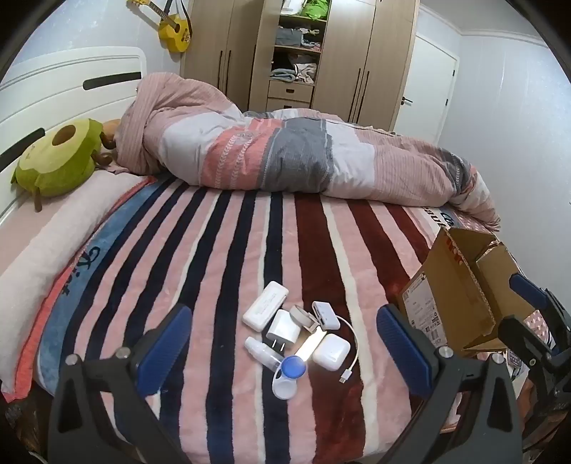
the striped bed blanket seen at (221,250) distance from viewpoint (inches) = 16.3
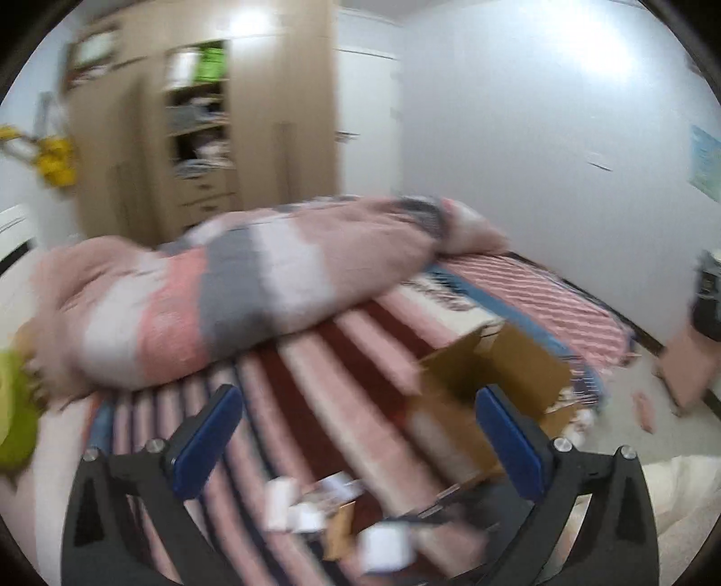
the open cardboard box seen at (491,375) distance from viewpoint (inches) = 16.1
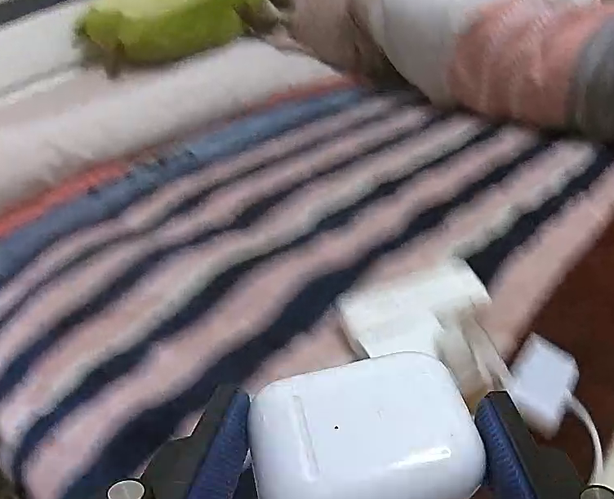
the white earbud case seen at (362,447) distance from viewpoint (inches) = 4.0
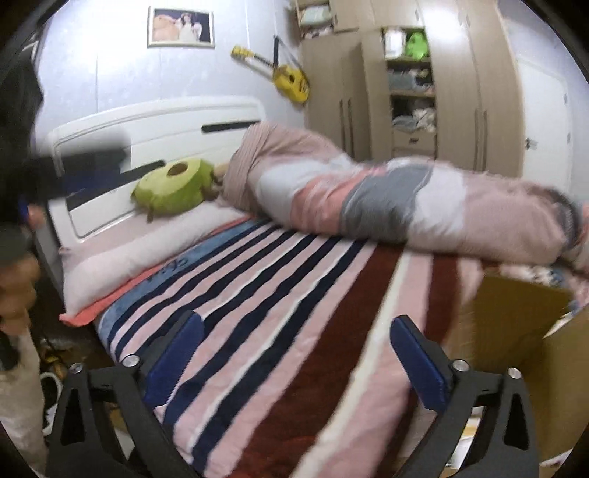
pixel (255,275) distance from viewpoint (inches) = 20.2
